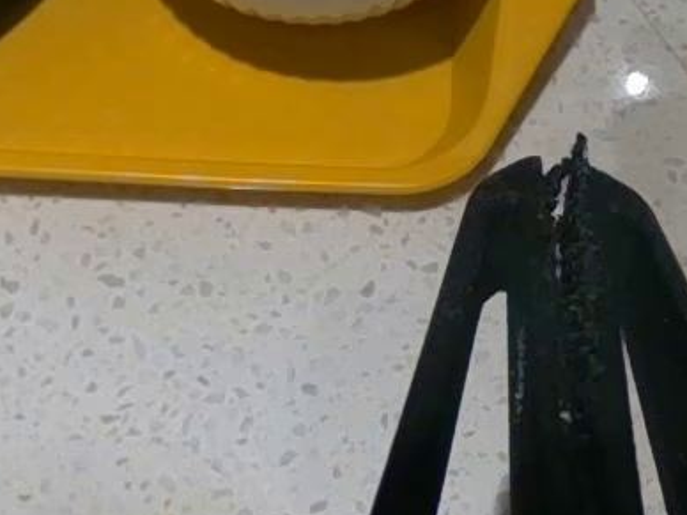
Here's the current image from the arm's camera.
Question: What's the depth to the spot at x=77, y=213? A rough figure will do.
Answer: 30 centimeters

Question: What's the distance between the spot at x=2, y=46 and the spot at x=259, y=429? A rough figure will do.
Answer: 13 centimeters

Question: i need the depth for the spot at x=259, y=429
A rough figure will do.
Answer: 27 centimeters

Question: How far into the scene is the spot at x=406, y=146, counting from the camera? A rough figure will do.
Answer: 30 centimeters

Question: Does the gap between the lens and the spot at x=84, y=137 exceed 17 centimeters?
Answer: Yes

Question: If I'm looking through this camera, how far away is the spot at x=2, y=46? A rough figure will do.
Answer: 32 centimeters

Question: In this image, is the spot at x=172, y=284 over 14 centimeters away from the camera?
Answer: Yes

